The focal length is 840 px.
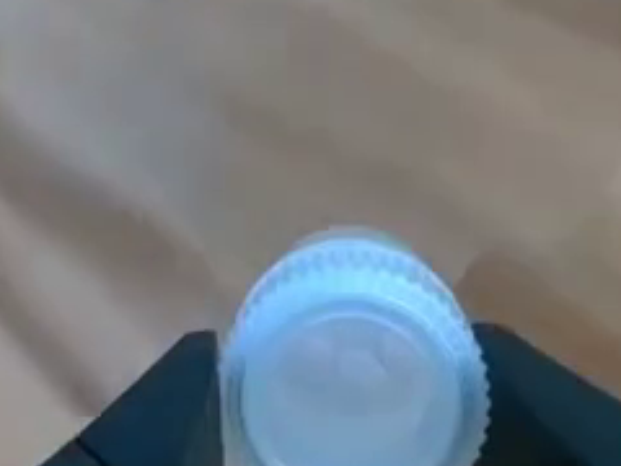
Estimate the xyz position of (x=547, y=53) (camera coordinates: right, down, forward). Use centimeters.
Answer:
(9.9, -7.6, 35.8)

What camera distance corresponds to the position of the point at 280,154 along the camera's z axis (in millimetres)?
381

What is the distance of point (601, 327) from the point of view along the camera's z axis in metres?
0.31

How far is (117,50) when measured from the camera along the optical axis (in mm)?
442

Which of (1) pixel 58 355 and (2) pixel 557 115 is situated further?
(1) pixel 58 355

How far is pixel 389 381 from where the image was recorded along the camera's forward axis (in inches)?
3.68

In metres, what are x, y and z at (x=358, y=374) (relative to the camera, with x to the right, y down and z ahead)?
(0.005, 0.016, 0.094)

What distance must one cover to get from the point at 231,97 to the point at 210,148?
2.8 centimetres

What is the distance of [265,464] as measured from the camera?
0.315 feet

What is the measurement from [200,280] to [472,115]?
5.39 inches

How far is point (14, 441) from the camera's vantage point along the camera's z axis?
14.55 inches

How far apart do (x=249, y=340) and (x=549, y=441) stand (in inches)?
1.38

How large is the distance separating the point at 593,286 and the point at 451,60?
0.12m

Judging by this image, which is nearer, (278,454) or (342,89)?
(278,454)

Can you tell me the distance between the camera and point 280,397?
95 mm

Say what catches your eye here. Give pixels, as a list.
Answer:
- white-capped clear pill bottle (353,376)

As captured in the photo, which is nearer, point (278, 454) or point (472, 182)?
point (278, 454)

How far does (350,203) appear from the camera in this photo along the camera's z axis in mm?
360
